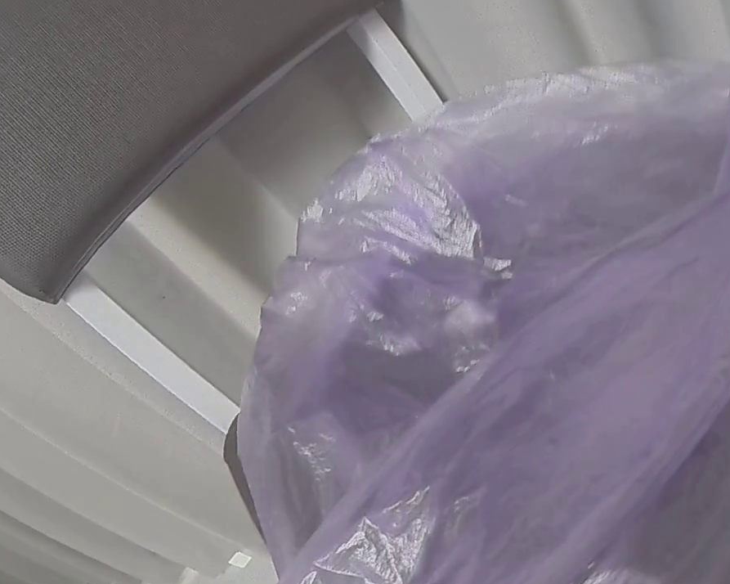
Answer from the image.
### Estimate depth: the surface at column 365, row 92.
The distance between the camera and the surface at column 365, row 92 comes out to 41.7 centimeters.

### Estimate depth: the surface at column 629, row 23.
The distance between the camera and the surface at column 629, row 23 comes out to 26.8 centimeters.

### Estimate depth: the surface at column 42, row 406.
The distance between the camera and the surface at column 42, row 406 comes out to 48.5 centimeters.

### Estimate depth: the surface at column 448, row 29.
The distance between the camera and the surface at column 448, row 29 comes out to 34.9 centimeters.

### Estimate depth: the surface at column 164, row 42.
The distance between the camera and the surface at column 164, row 42 comes out to 27.4 centimeters.

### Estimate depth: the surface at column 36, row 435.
The distance between the camera and the surface at column 36, row 435 comes out to 51.7 centimeters.

